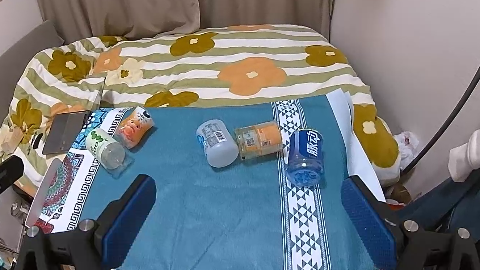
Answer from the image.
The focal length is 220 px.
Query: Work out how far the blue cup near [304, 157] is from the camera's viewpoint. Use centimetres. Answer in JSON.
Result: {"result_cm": 34.4}
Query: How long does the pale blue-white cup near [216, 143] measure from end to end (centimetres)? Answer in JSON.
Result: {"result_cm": 9.2}
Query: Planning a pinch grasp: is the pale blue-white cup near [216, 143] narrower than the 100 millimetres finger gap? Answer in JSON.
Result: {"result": true}
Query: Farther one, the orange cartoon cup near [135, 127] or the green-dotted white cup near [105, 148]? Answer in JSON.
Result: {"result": "orange cartoon cup"}
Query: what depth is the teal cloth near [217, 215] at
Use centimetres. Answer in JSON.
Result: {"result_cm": 33.8}
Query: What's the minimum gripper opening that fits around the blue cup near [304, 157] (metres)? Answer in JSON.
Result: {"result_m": 0.060}
